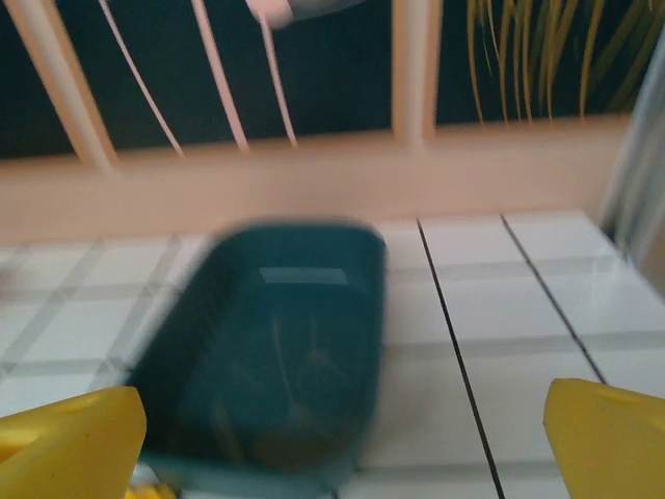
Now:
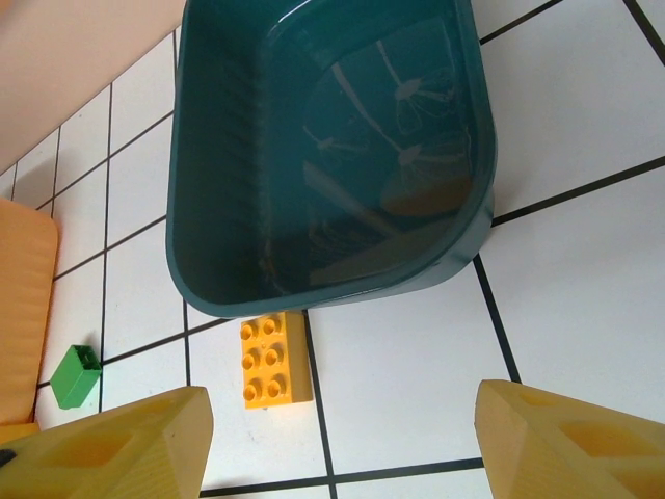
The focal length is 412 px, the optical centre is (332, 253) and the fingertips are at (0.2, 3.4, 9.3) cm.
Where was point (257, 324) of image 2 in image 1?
[138, 492]
